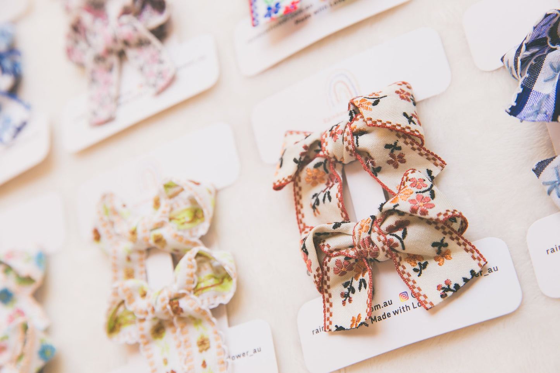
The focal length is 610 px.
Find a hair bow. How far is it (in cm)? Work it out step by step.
Location: (393, 239)
Endpoints: (314, 282), (466, 224)
Span in pixels = √((466 − 314)² + (282 − 224)²) = 163 px
Actual span ≈ 6.2 cm
Distance = focal length × actual span / span in pixels = 610 × 6.2 / 163 = 23.2 cm
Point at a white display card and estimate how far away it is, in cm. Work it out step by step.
Location: (350, 84)
Endpoints: (253, 129), (443, 47)
Span in pixels = √((443 − 253)² + (129 − 47)²) = 207 px
Actual span ≈ 9.2 cm
Distance = focal length × actual span / span in pixels = 610 × 9.2 / 207 = 27.1 cm
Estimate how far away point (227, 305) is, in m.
0.279
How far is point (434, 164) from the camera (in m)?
0.243
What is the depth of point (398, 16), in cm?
26.9
